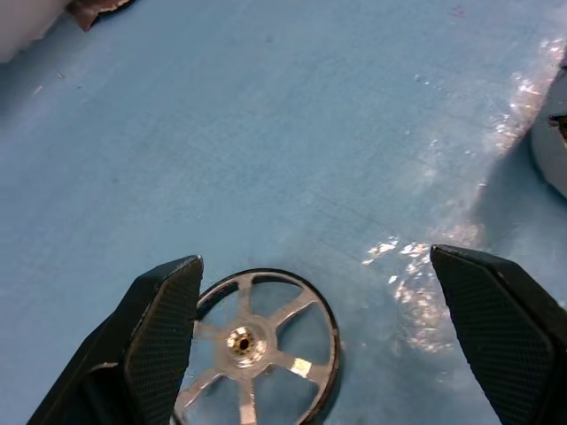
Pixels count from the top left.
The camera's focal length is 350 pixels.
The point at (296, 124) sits 23.1 cm from the camera.
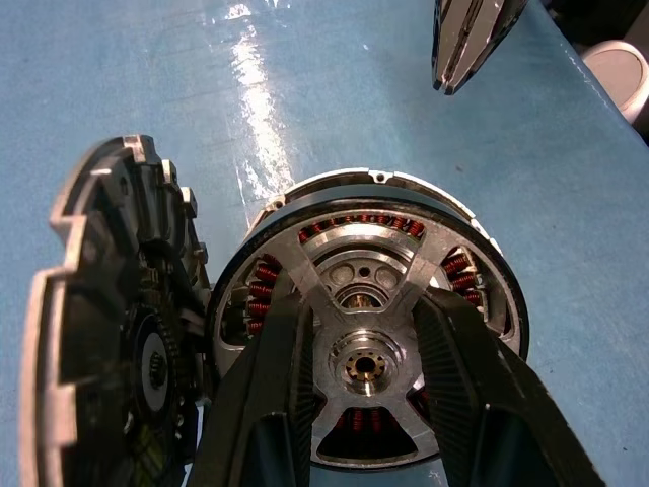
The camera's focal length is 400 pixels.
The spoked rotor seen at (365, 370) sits 9.9 cm from the camera.
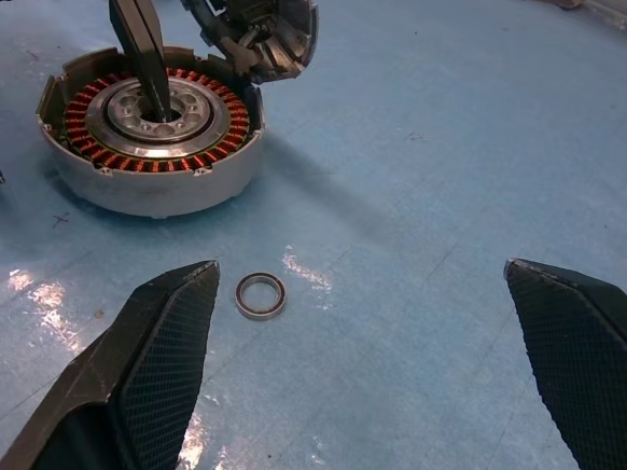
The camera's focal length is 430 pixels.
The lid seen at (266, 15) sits 18.3 cm from the camera.
